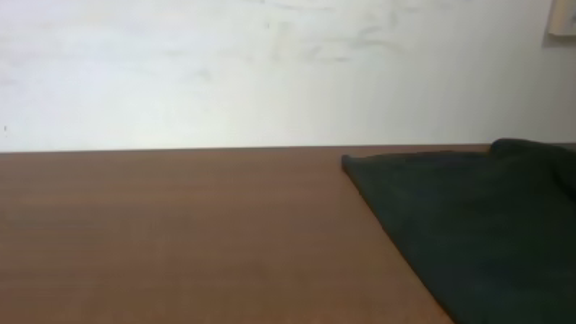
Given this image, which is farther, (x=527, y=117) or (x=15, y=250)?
(x=527, y=117)

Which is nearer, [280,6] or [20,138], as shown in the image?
[280,6]

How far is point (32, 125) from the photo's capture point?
61.2cm

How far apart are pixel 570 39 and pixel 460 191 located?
9.97 inches

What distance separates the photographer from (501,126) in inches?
25.11

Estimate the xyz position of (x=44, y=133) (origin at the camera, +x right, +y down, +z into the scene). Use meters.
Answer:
(-0.320, -0.037, 0.617)

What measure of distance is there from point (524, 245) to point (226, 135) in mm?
378

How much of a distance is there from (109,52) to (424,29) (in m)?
0.383

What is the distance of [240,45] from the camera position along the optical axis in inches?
22.97

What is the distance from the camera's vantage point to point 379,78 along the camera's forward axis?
23.88 inches

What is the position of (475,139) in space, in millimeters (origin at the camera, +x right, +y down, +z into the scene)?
(255, -30, 645)

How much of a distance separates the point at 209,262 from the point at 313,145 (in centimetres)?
27.7

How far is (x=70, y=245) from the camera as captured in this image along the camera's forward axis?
433 millimetres

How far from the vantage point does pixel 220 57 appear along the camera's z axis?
1.929 feet

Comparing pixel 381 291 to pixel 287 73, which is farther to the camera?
pixel 287 73

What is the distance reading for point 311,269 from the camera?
39.8 cm

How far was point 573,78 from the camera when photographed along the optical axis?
0.612 meters
